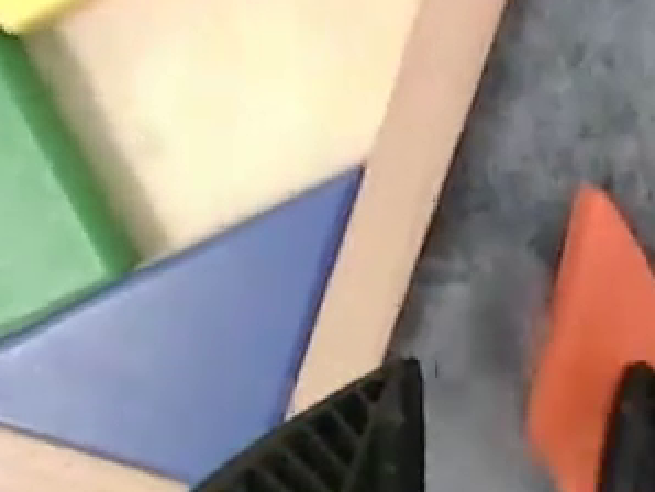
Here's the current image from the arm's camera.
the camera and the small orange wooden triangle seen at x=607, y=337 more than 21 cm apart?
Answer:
No
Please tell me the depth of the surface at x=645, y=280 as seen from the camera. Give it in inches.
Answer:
Around 5.0 in
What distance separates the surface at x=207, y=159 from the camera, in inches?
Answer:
Around 5.5 in
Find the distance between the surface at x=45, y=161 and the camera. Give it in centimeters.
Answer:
Around 13.1 cm
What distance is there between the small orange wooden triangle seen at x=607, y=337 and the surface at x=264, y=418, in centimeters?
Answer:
Around 4.7 cm
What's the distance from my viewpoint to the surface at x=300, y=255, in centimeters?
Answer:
Around 13.3 cm
